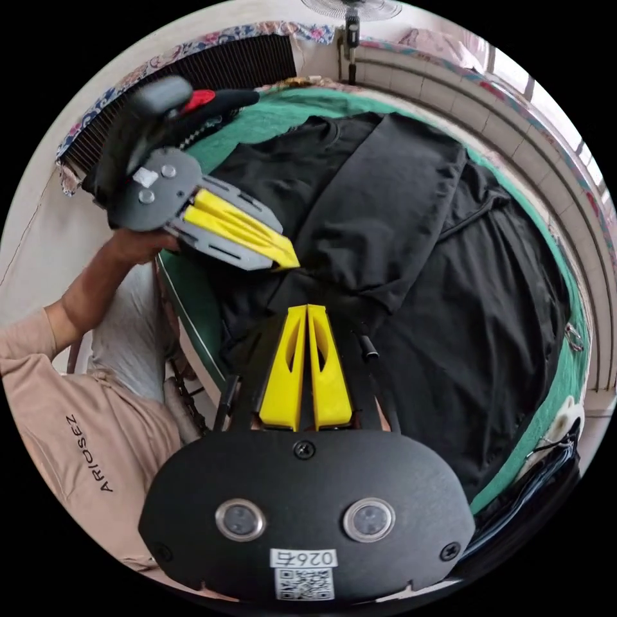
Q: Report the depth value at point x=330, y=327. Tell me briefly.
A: Roughly 100 millimeters.
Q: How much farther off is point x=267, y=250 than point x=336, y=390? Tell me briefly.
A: Approximately 90 millimeters.
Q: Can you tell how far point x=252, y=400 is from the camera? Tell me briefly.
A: 63 millimeters from the camera.
